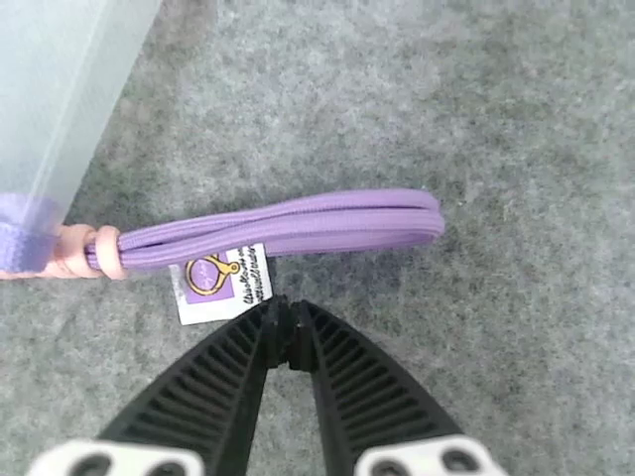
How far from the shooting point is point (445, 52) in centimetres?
14.7

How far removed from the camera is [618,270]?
5.44 inches

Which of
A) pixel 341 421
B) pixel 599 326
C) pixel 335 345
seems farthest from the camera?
pixel 599 326

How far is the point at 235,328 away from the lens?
0.113 m

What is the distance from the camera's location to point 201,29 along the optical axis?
0.147 metres

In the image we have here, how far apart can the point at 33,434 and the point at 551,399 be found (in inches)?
6.05

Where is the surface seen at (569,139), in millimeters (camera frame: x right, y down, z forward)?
(77, -32, 143)

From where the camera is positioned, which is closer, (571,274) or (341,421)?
(341,421)

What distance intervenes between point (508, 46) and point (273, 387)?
0.132 meters

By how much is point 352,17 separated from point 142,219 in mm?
94

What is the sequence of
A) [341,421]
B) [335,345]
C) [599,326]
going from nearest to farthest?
[341,421], [335,345], [599,326]

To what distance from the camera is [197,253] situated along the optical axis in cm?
12.2

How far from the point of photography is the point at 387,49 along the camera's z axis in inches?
5.77

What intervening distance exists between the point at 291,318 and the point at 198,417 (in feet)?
0.158

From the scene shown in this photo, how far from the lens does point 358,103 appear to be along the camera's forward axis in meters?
0.144

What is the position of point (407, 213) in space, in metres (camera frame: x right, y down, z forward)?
(0.022, -0.007, 0.120)

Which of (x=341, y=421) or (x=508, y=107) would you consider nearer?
(x=341, y=421)

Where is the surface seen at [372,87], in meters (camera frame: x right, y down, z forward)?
(0.015, -0.049, 0.145)

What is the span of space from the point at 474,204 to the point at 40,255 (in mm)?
121

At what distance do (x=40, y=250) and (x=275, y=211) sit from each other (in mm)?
57

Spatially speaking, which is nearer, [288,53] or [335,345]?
[335,345]

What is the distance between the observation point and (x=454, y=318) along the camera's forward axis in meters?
0.136

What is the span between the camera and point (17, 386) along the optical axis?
13.3cm
